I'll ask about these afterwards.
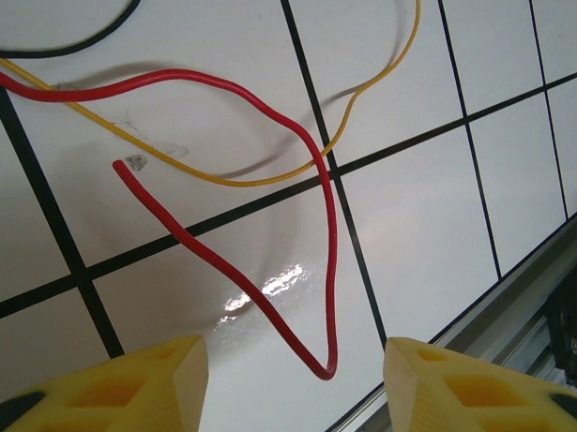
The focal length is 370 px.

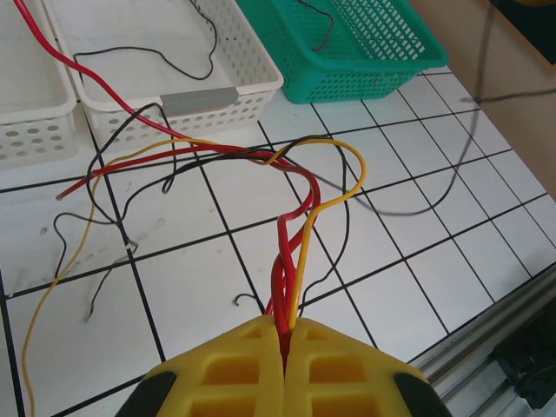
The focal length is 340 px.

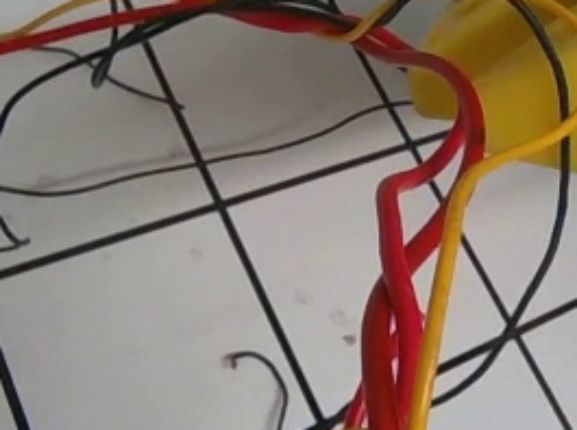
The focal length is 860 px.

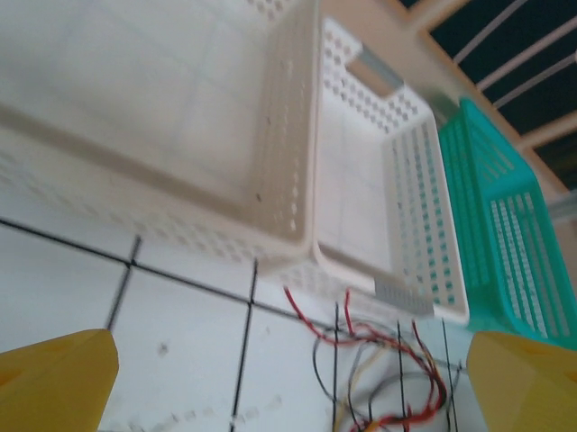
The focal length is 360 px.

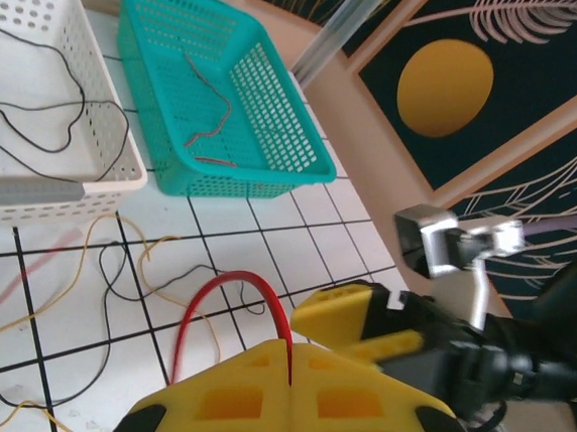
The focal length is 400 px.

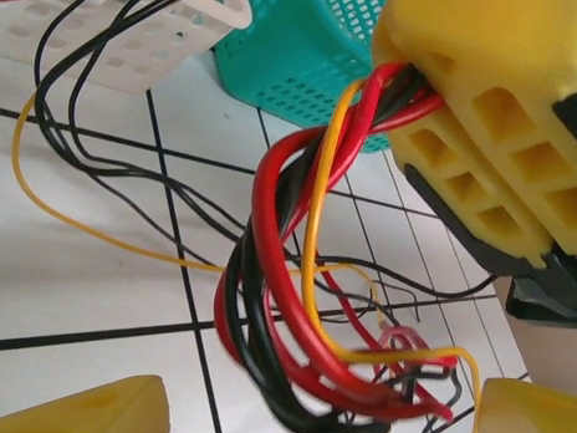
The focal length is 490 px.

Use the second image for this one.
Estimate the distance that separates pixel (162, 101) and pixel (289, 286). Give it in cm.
27.7
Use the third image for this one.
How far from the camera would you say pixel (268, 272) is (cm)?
36.1
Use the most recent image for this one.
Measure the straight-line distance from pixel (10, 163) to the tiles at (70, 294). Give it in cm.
6.0
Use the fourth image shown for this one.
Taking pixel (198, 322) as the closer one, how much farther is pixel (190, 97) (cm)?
6.6
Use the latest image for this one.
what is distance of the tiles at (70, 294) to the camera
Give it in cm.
20.3
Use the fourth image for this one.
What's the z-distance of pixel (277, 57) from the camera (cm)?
39.2
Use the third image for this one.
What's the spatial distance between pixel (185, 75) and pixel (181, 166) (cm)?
4.7
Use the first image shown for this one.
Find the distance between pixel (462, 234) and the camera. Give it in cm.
20.3
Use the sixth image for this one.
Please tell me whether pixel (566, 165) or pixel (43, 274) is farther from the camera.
pixel (43, 274)
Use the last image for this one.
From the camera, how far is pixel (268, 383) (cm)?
7.3
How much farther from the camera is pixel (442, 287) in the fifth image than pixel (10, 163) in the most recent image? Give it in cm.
5.3
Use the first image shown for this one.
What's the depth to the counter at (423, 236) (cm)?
18.6
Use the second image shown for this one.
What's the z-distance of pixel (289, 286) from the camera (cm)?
9.1
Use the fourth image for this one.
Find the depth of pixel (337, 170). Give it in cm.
43.1
